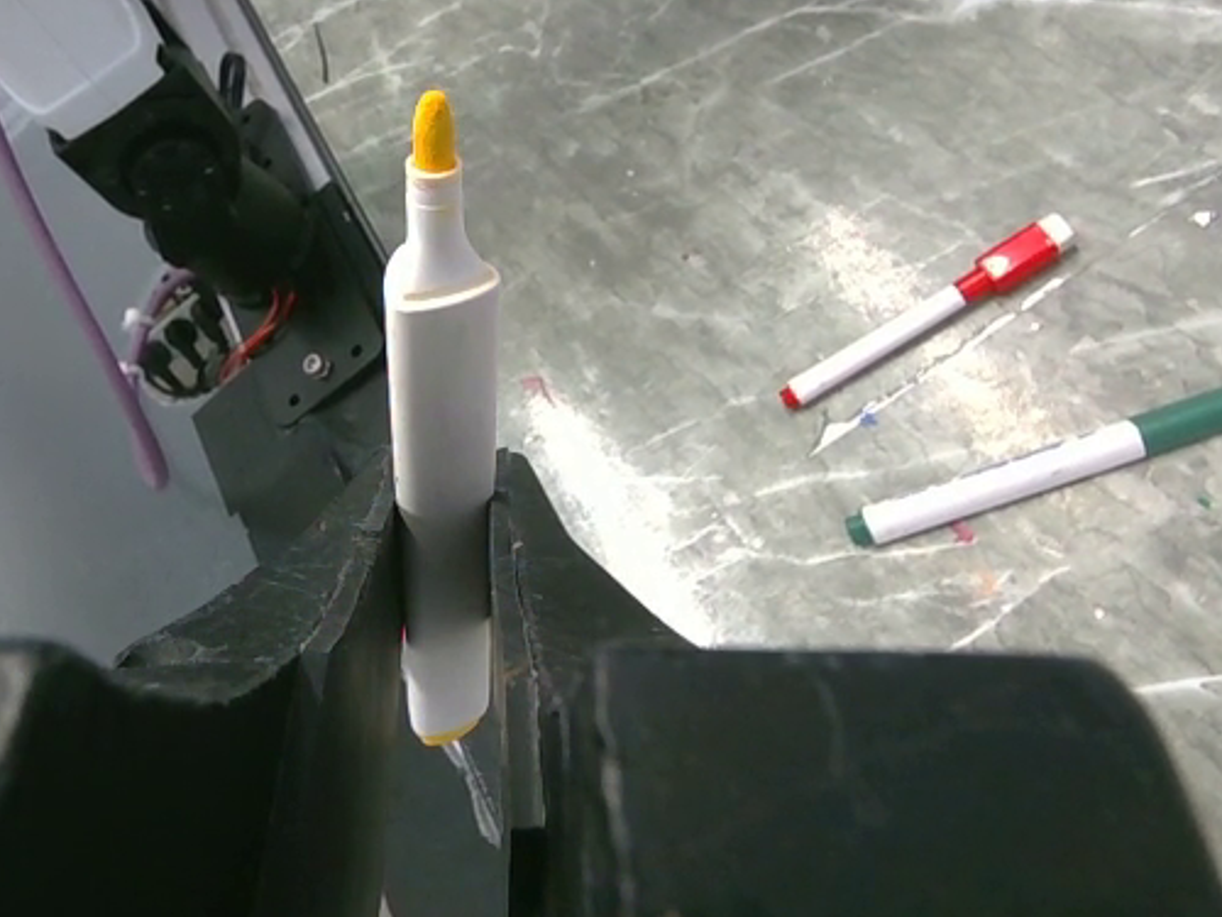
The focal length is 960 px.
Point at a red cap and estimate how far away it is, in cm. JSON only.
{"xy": [1010, 262], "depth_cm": 32.7}
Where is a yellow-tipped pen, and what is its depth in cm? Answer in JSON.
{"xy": [433, 157], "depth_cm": 9.4}
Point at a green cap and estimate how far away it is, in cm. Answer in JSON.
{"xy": [1206, 414], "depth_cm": 29.2}
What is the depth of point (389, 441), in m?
0.437
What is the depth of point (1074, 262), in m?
0.330
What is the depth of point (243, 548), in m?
0.456
